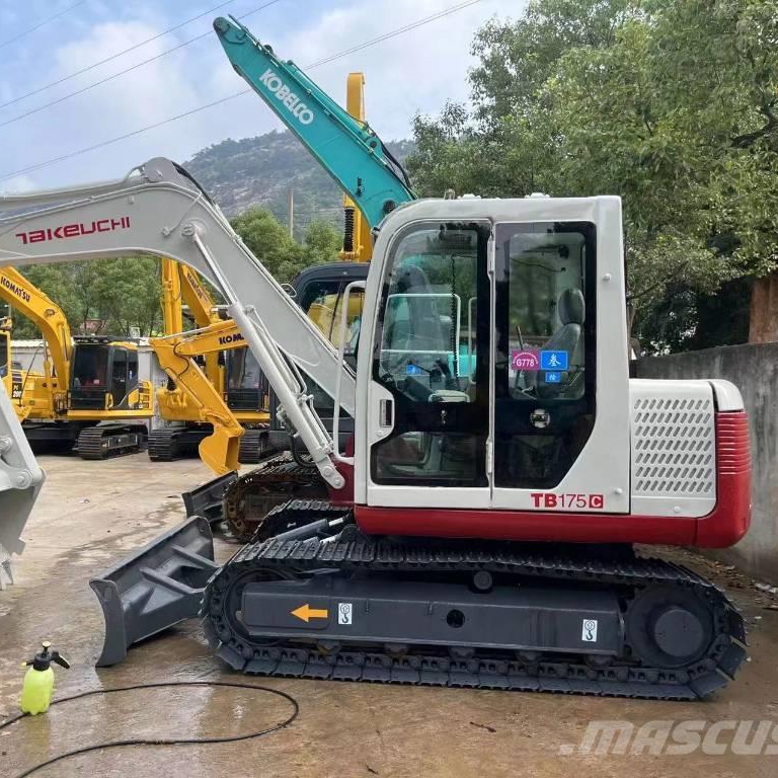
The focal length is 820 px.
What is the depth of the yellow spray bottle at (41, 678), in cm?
416.0
